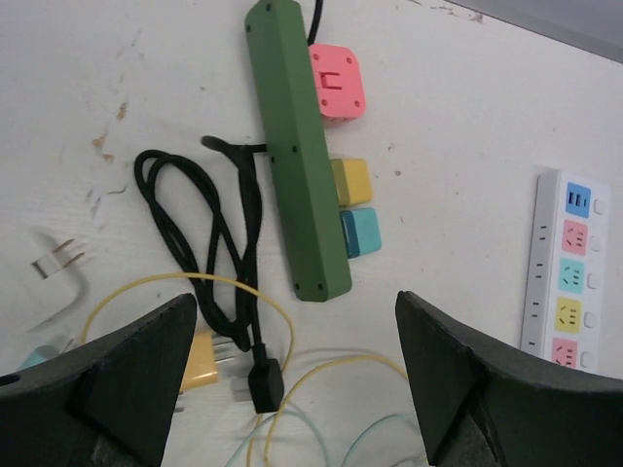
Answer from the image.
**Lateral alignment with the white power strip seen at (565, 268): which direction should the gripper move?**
Right

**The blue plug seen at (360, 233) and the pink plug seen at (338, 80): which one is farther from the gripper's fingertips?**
The pink plug

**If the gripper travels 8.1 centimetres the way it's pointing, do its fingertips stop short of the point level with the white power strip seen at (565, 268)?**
Yes

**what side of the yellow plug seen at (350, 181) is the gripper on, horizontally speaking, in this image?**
Left

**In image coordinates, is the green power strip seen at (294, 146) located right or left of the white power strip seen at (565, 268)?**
Left

